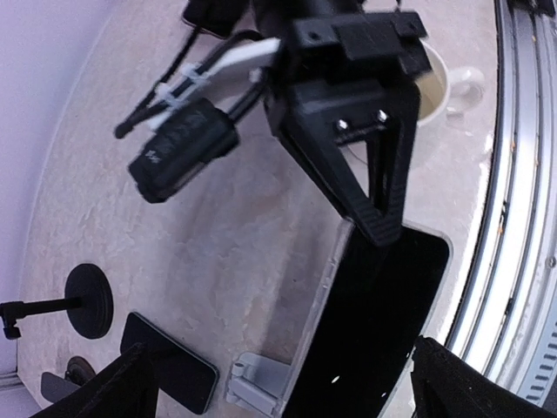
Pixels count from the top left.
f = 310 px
The separation between the fingertips and the phone located at (188, 379) measures 27 cm.
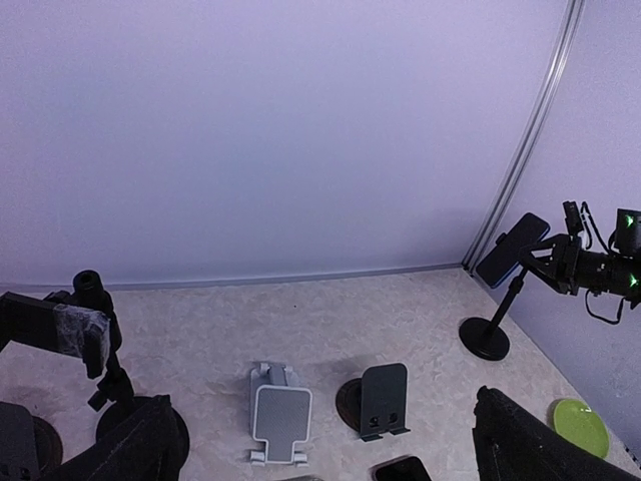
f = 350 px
The separation between the fingertips and the grey holder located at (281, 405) measures 31 cm.
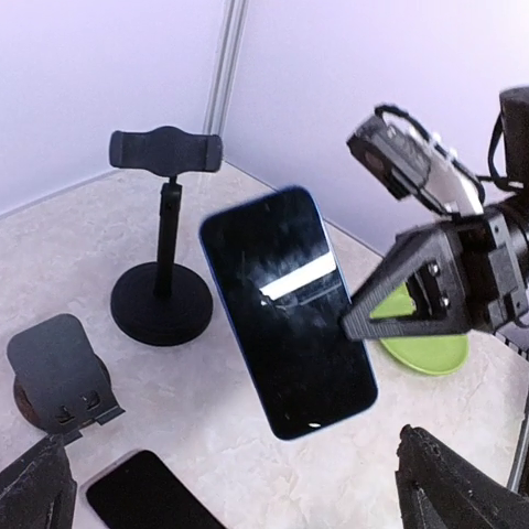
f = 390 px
The separation between the fingertips and the small black stand located at (160, 300) measures 32 cm.
